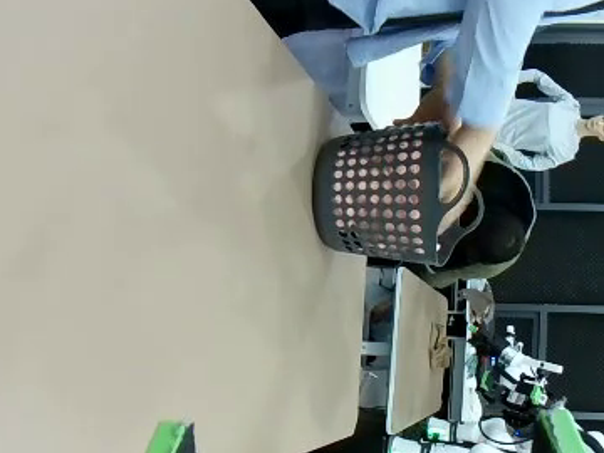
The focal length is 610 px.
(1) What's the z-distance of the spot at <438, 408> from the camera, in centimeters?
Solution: Approximately 298.3 cm.
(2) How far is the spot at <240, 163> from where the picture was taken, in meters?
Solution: About 0.734 m from the camera.
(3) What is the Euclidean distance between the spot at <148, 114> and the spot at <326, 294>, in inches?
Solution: 21.6 in
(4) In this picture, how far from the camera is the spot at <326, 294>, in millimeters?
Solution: Somewhere near 1023 mm.
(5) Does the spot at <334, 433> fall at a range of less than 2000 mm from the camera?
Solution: Yes
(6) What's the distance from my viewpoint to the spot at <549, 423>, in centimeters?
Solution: The depth is 13.6 cm.
